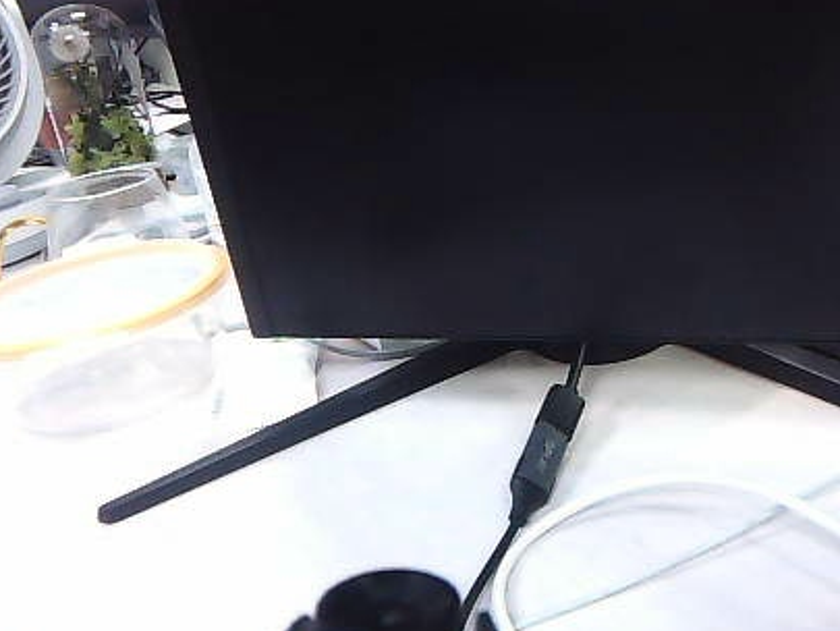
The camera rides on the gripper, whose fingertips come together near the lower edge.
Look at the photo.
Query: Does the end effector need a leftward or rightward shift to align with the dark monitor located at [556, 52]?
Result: My answer: right.
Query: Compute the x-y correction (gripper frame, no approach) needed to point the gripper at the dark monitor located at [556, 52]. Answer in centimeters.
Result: It's 3.2 cm right and 5.9 cm down in the gripper's frame.
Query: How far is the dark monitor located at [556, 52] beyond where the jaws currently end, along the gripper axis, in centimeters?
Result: Roughly 34.3 cm.
